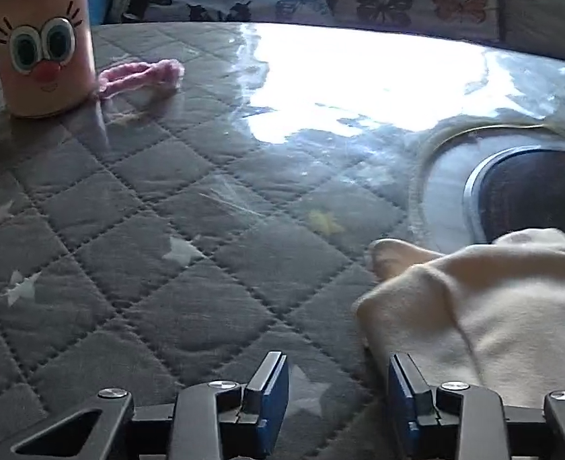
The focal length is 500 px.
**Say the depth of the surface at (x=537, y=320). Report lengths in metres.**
approximately 0.192 metres

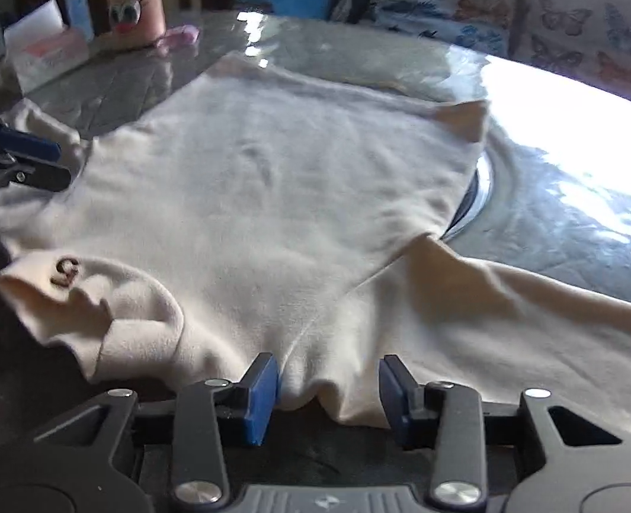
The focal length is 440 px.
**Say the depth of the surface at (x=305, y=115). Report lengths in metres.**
approximately 0.371 metres

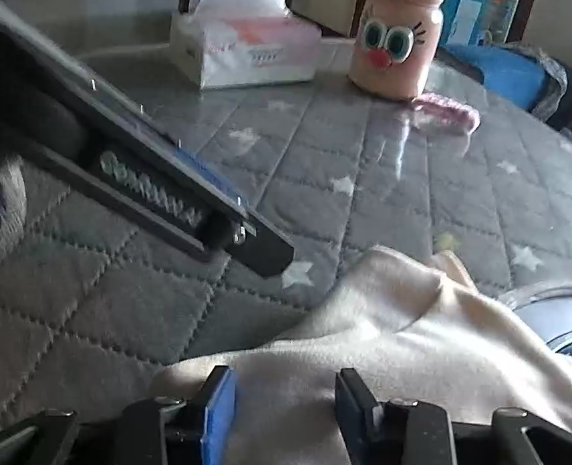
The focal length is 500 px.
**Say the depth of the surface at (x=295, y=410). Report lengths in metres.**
approximately 0.162 metres

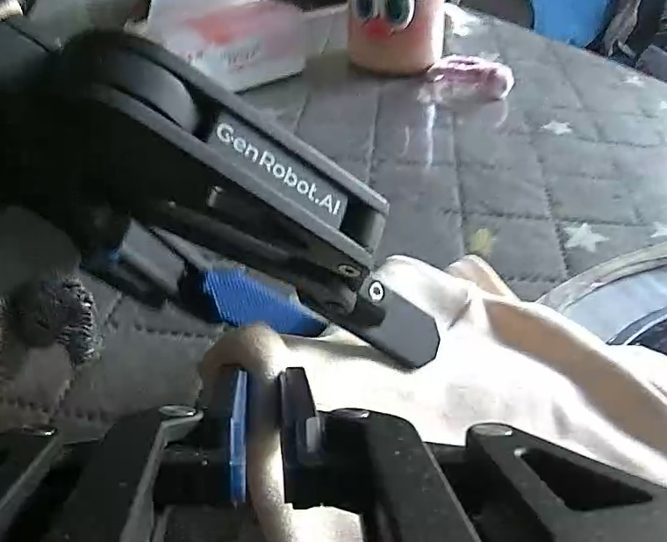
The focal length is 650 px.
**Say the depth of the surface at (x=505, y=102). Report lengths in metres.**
approximately 0.494 metres

